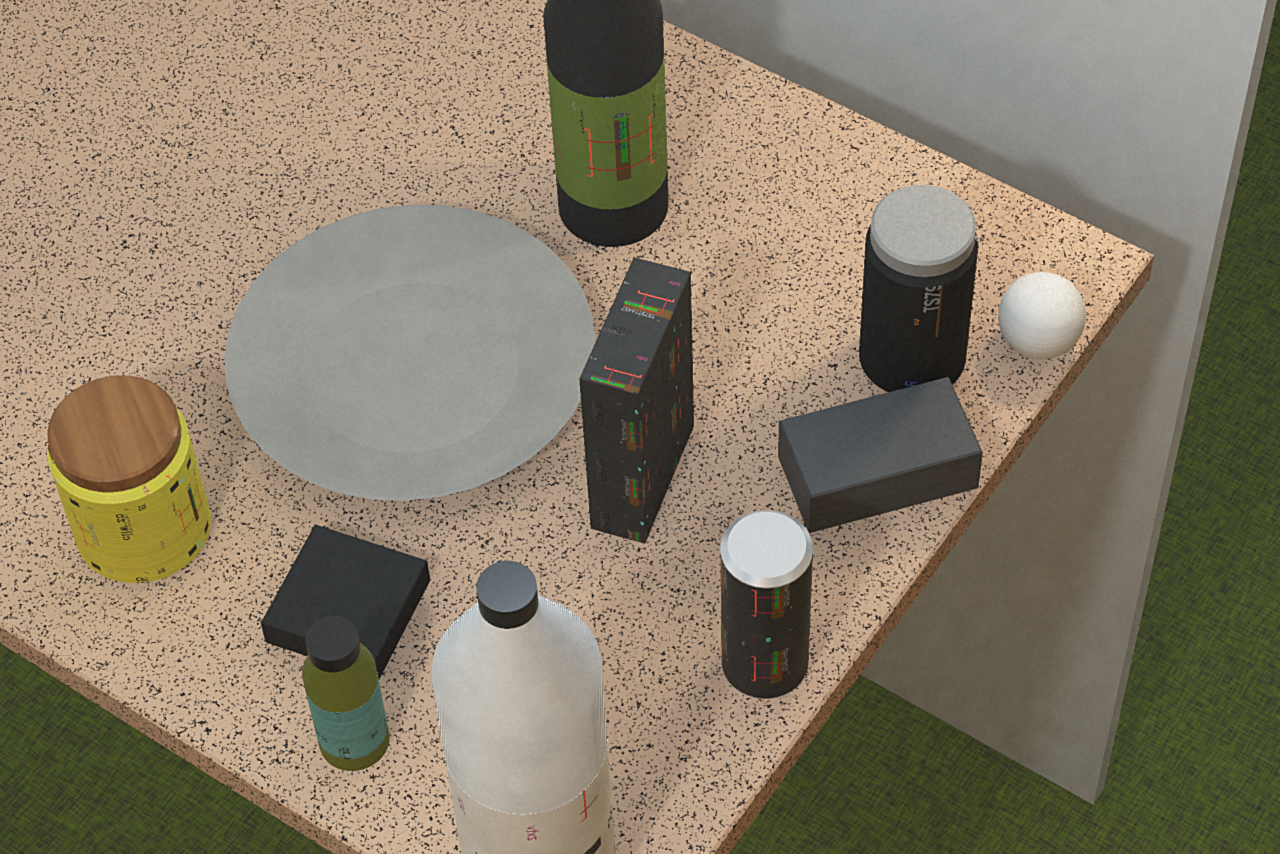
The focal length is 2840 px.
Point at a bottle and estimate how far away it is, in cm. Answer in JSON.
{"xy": [524, 723], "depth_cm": 143.6}
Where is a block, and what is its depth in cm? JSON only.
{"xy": [879, 454], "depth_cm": 177.0}
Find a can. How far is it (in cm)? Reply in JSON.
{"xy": [765, 603], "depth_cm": 162.6}
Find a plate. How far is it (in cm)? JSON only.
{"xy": [409, 352], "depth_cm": 187.5}
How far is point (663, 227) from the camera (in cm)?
193.6
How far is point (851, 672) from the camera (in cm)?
173.9
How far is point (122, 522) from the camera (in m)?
1.72
